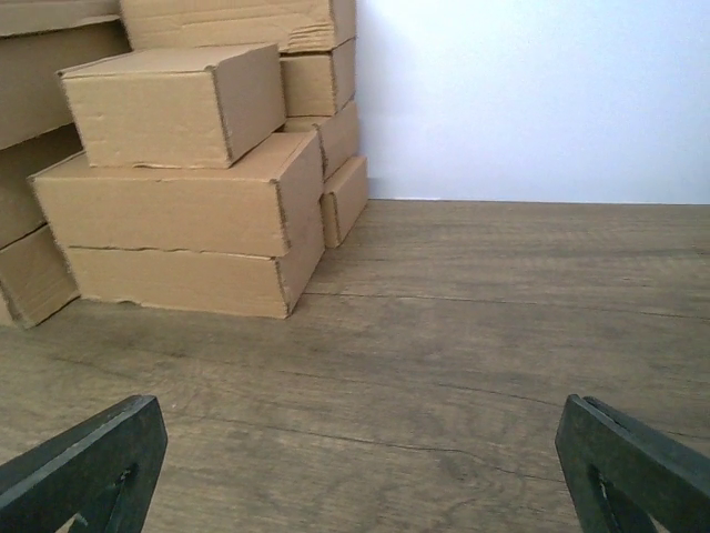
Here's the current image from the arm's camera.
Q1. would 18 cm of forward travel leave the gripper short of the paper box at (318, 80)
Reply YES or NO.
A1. YES.

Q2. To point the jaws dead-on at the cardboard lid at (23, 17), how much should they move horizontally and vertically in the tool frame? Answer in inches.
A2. Left 9.0 in, then up 4.0 in.

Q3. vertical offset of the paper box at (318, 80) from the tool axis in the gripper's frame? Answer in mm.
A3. Up 60 mm.

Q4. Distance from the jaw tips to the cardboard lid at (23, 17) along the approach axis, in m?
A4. Around 0.260 m.

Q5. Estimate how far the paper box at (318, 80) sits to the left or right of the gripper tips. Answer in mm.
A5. Left 34 mm.

